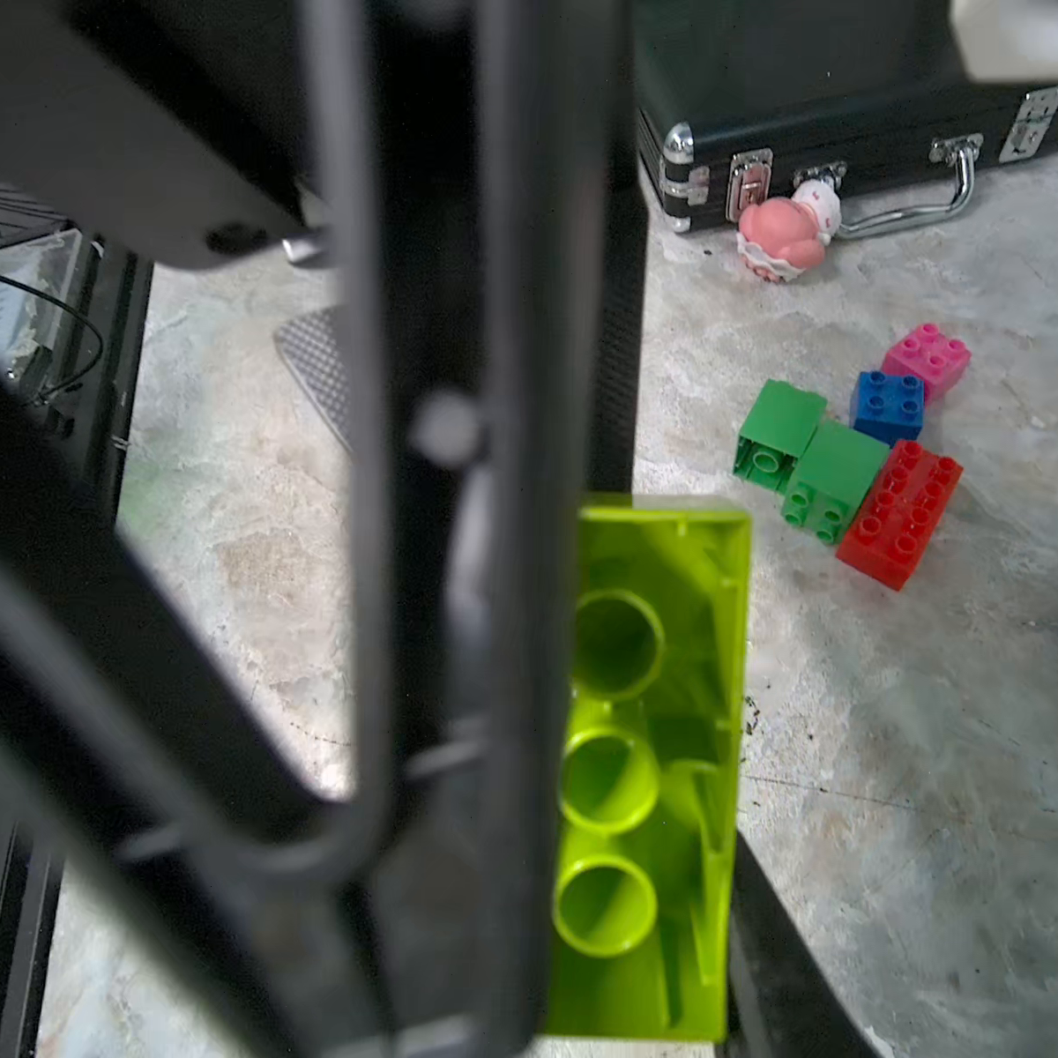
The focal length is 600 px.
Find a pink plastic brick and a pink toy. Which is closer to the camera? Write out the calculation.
Pink plastic brick: pixel (931, 354), depth ≈ 32.4 cm
Pink toy: pixel (784, 236), depth ≈ 36.8 cm
Compare the depths: 32.4 < 36.8
Closer to the camera: pink plastic brick
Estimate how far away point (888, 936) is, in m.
0.211
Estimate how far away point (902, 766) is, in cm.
23.9
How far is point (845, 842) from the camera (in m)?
0.227
